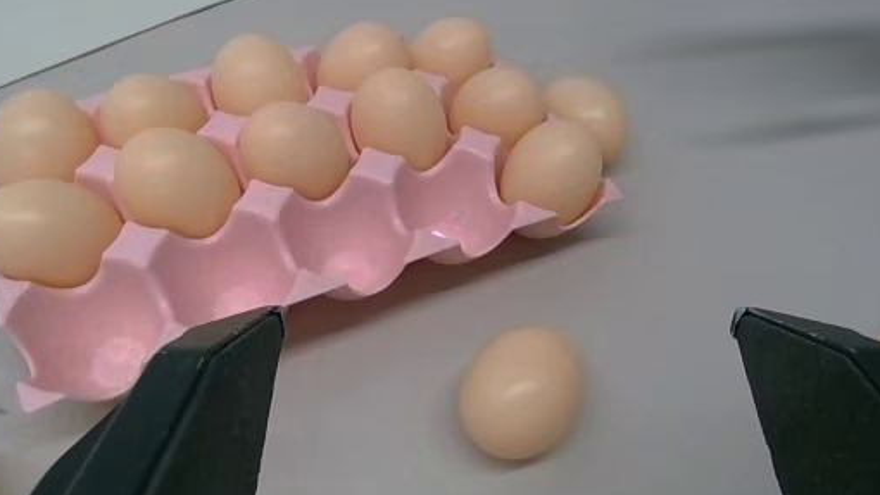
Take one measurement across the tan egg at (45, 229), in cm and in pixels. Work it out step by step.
True size ≈ 3.6 cm
Edge pixels: (33, 281), (58, 179)
Size in the image = √((58 - 33)² + (281 - 179)²) = 105 px
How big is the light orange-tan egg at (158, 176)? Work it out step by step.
True size ≈ 4.1 cm
Edge pixels: (116, 165), (236, 198)
Size in the image = √((236 - 116)² + (198 - 165)²) = 124 px
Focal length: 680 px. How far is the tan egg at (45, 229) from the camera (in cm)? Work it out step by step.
Distance from the camera = focal length × true size / size in the image = 680 × 3.6 / 105 = 23.3 cm
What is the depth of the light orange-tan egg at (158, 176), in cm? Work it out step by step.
Distance from the camera = focal length × true size / size in the image = 680 × 4.1 / 124 = 22.5 cm
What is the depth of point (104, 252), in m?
0.226
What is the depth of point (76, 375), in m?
0.218
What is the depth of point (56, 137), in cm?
24.8
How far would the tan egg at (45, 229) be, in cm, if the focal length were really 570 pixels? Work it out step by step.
Distance from the camera = focal length × true size / size in the image = 570 × 3.6 / 105 = 19.5 cm
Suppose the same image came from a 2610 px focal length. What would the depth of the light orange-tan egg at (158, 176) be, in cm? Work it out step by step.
Distance from the camera = focal length × true size / size in the image = 2610 × 4.1 / 124 = 86.3 cm
